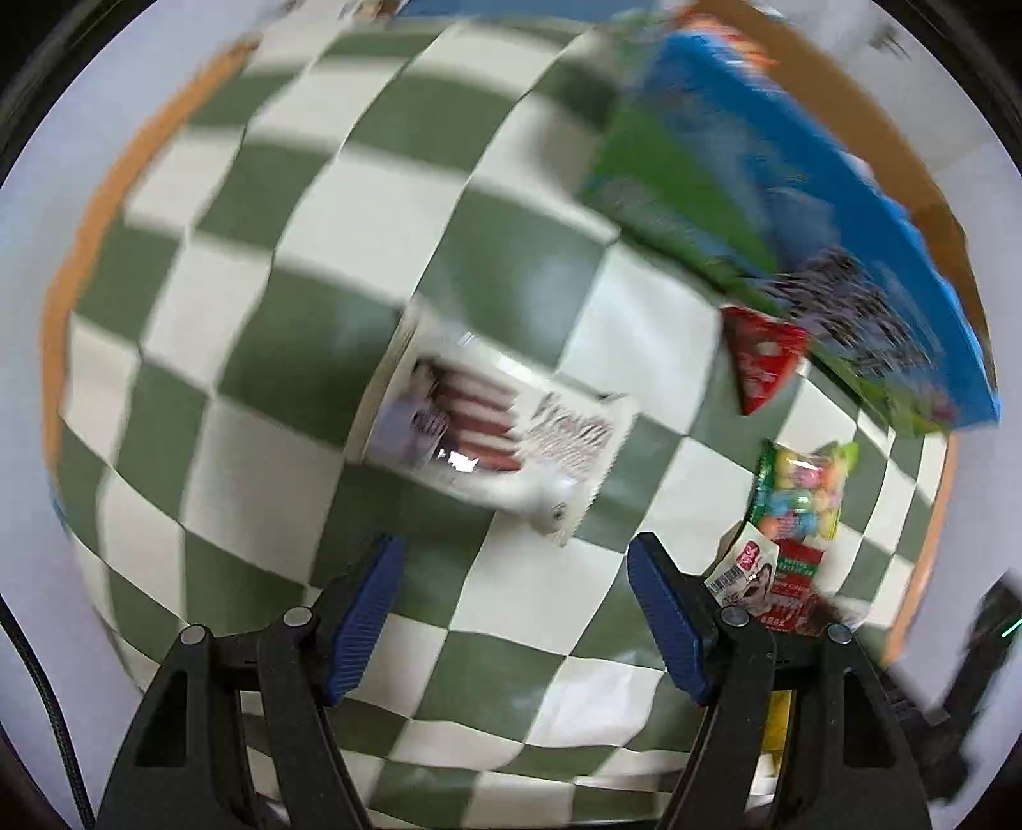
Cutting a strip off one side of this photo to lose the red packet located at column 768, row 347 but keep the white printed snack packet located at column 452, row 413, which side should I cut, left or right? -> right
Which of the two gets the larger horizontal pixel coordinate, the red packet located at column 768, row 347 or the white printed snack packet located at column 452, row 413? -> the red packet
